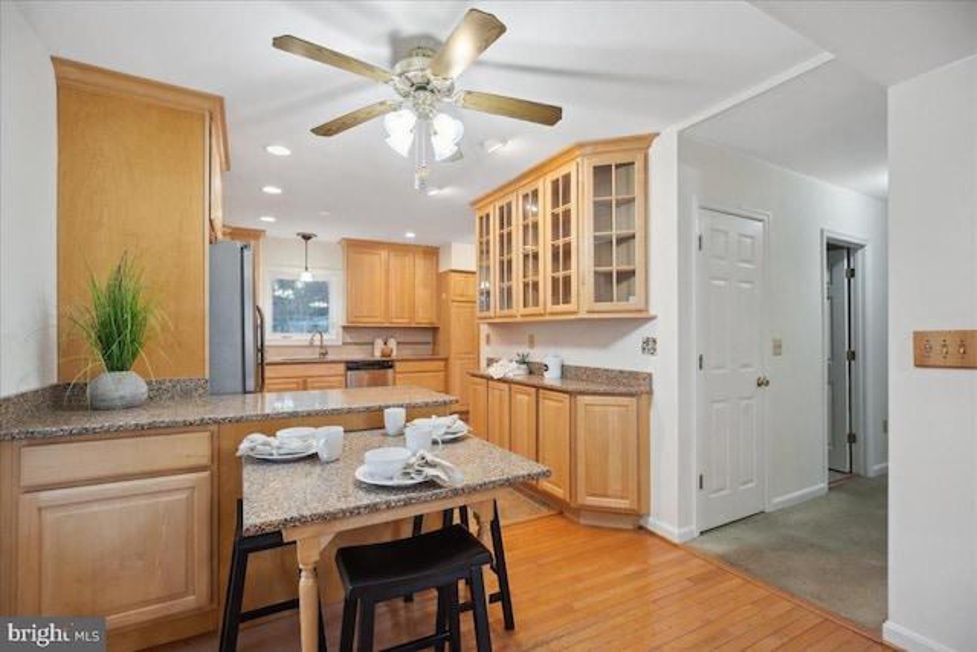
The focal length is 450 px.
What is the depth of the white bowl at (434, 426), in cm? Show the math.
Opposite edges: (409, 424), (454, 425)
Physical size ≈ 17.7 cm
Size in the image = √((454 − 409)² + (425 − 424)²) = 45 px
Depth = focal length × physical size / size in the image = 450 × 17.7 / 45 = 177.0 cm
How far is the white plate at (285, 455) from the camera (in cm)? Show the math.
Opposite edges: (247, 453), (315, 452)
Physical size ≈ 23.0 cm
Size in the image = √((315 − 247)² + (453 − 452)²) = 68 px
Depth = focal length × physical size / size in the image = 450 × 23.0 / 68 = 152.2 cm
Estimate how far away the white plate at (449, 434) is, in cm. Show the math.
Opposite edges: (434, 438), (469, 433)
Physical size ≈ 13.7 cm
Size in the image = √((469 − 434)² + (438 − 433)²) = 35 px
Depth = focal length × physical size / size in the image = 450 × 13.7 / 35 = 176.1 cm
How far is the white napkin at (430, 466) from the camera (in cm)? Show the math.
Opposite edges: (402, 468), (463, 479)
Physical size ≈ 17.4 cm
Size in the image = √((463 − 402)² + (479 − 468)²) = 62 px
Depth = focal length × physical size / size in the image = 450 × 17.4 / 62 = 126.3 cm
